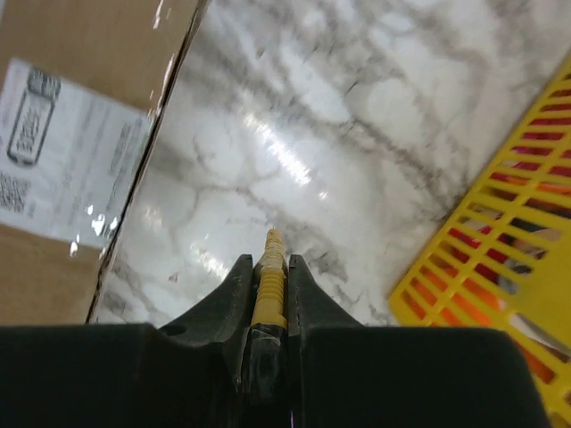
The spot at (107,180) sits 7.0 inches from the camera.
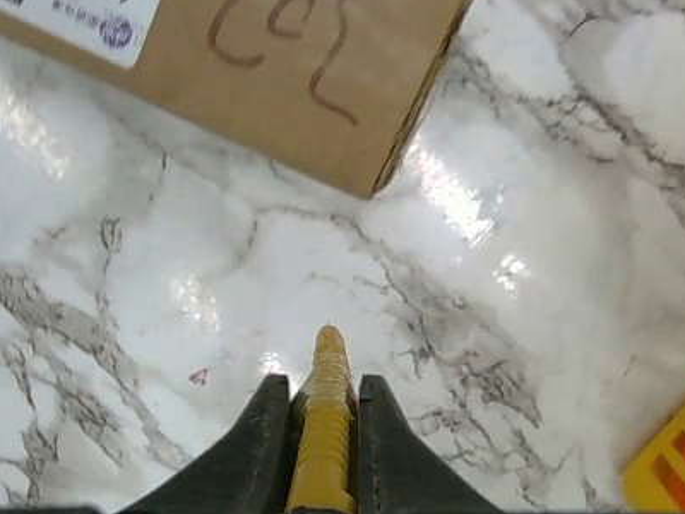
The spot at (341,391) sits 5.2 inches from the camera.
